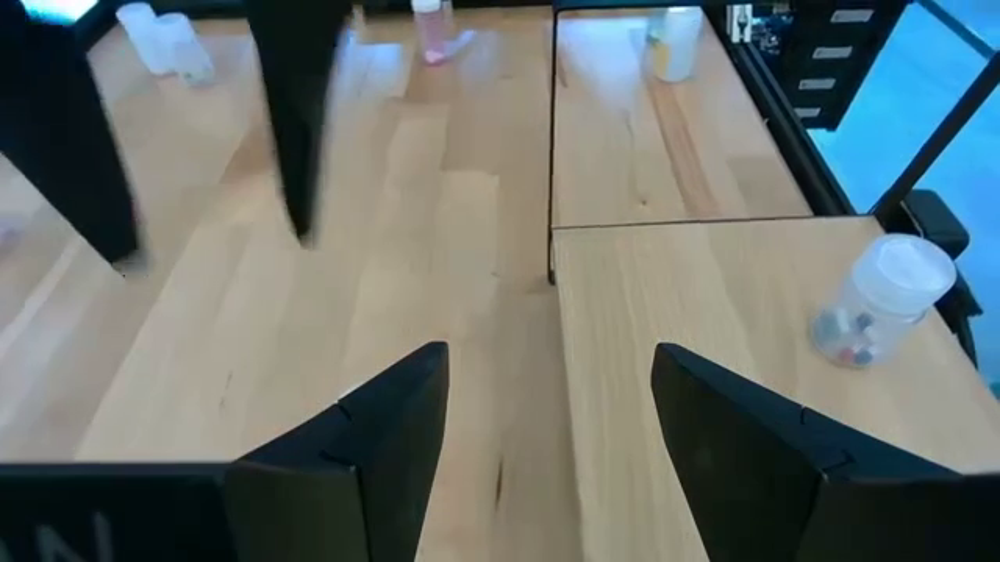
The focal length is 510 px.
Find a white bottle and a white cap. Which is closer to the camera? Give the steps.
White bottle: at (672, 55), depth ≈ 47.4 cm
White cap: at (903, 273), depth ≈ 20.6 cm
Compare the depths: 20.6 < 47.4
Answer: white cap
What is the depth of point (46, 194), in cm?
13.0
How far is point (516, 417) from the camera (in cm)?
28.5
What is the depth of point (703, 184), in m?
0.399
